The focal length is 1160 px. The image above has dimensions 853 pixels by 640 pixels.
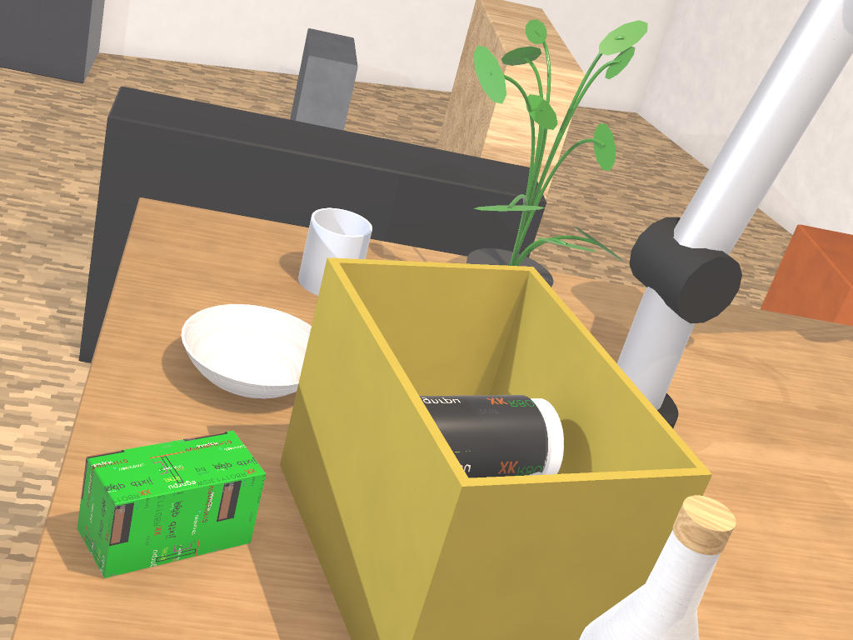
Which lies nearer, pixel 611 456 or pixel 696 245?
pixel 611 456

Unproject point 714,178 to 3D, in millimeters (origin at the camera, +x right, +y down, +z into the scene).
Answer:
(286, -140, 1150)

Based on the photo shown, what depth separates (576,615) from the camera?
0.856 meters

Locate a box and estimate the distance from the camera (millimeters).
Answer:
(168, 502), 892 millimeters

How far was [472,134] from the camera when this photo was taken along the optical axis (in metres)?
2.617

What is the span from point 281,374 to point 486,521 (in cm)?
48.0

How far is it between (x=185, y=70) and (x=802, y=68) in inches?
132.68

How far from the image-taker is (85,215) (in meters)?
3.028

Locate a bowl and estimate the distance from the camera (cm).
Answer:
[247, 348], 122.0 cm

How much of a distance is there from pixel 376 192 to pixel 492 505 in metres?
1.612

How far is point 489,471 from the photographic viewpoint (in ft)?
2.975

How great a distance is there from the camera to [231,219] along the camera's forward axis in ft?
4.890

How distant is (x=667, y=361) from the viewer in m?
1.220

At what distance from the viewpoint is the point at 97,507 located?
35.18 inches

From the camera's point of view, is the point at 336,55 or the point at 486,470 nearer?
the point at 486,470

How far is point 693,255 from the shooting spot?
1154 mm

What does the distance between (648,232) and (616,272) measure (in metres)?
2.372

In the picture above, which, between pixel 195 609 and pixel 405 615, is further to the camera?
pixel 195 609

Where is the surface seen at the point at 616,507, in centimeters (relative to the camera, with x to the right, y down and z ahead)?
(13.2, 13.1, 80.5)
